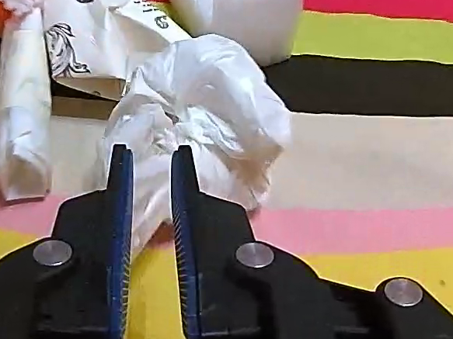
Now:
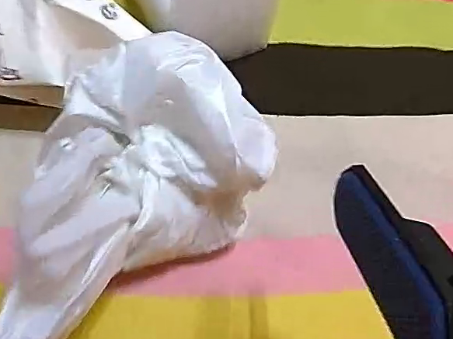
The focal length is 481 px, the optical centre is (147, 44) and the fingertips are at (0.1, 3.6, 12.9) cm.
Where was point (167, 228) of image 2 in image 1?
[206, 187]
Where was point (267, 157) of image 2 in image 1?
[284, 130]
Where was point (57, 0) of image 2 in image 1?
[121, 10]
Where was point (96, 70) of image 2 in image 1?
[153, 62]
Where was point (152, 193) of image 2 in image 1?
[195, 157]
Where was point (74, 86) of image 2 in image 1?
[134, 75]
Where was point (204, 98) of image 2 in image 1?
[236, 83]
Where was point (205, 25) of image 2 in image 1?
[239, 36]
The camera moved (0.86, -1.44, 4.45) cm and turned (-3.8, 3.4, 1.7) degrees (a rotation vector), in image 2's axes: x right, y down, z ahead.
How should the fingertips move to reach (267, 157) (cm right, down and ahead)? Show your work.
Same point in image 1: (284, 130)
Lens distortion: small
Corrected for the turn = (284, 130) rotated by (3.8, -3.4, -1.7) degrees = (254, 93)
Parallax in y = 93 - 157 = -64 px
Pixels from centre = 93 - 44 = 49 px
Depth = (focal length * move down - pixels from centre * move ahead) / parallax = (481 * (-1.44) - 49 * 4.45) / (-64) = (-692.64 - 218.05) / (-64) = -910.69 / (-64) = 14.2 cm
Right of the camera ~ 3.7 cm
Down from the camera ~ 3.5 cm
Offset = (right, down, depth) - fingertips = (3.7, 3.5, 14.2) - (0.1, 3.6, 12.9) = (3.6, -0.1, 1.3) cm
Is that point where the fingertips would close? maybe
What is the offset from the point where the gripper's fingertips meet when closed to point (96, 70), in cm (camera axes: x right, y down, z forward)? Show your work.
Same point in image 1: (153, 62)
Lens distortion: small
Corrected for the turn = (153, 62) rotated by (3.8, -3.4, -1.7) degrees = (124, 30)
Parallax in y = 30 - 70 = -40 px
Pixels from centre = 30 - 44 = -14 px
Depth = (focal length * move down - pixels from centre * move ahead) / parallax = (481 * (-1.44) - (-14) * 4.45) / (-40) = (-692.64 - (-62.3)) / (-40) = -630.34 / (-40) = 15.8 cm
Right of the camera = (x - centre x) * depth / focal length = (96 - 147) * 15.8 / 481 = -1.7 cm
Down from the camera = (y - centre y) * depth / focal length = (70 - 44) * 15.8 / 481 = 0.9 cm
Offset = (right, down, depth) - fingertips = (-1.7, 0.9, 15.8) - (0.1, 3.6, 12.9) = (-1.8, -2.7, 2.9) cm
Is that point where the fingertips would close? no
